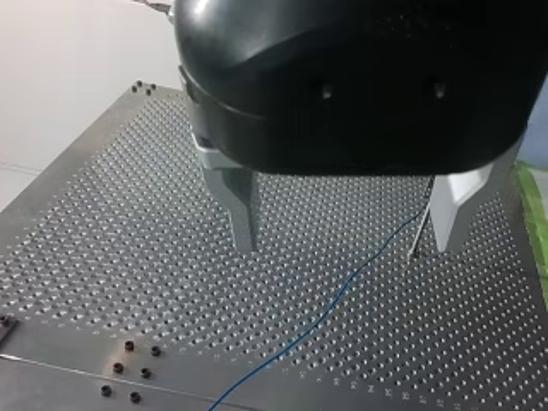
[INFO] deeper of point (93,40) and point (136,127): point (93,40)
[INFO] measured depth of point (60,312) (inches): 24.5
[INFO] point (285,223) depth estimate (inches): 31.9
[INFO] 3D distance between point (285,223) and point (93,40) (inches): 44.0
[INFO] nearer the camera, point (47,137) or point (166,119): point (166,119)
